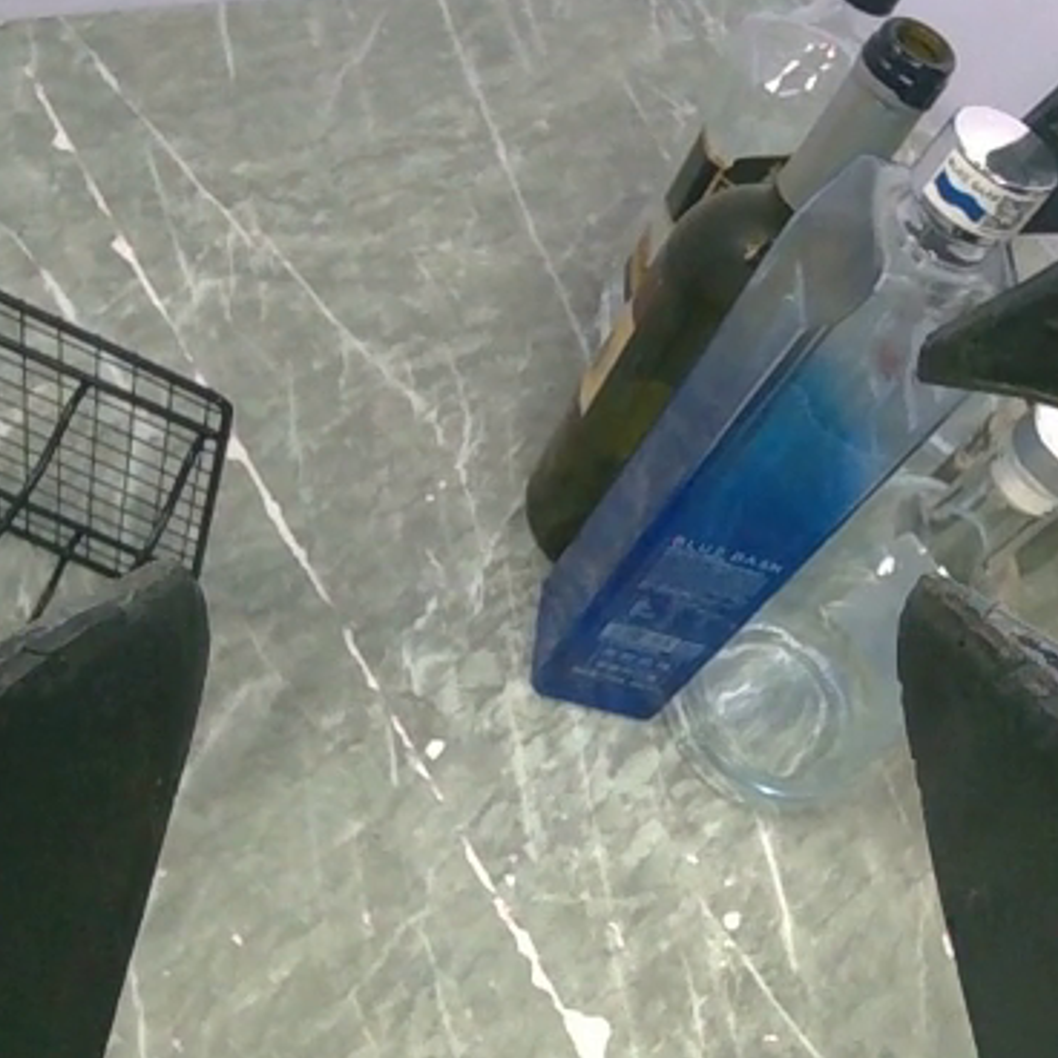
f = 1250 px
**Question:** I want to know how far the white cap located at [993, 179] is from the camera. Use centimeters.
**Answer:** Close to 32.4 centimeters.

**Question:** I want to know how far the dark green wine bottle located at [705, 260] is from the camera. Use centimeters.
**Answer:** Close to 44.7 centimeters.

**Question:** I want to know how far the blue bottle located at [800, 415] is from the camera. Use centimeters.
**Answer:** Close to 38.8 centimeters.

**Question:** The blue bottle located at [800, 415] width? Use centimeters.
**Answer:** Maybe 7.1 centimeters.

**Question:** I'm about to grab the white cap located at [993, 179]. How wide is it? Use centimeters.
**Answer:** Around 2.9 centimeters, I'd say.

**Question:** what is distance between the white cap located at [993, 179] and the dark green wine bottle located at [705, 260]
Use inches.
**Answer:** 5.5 inches or so.

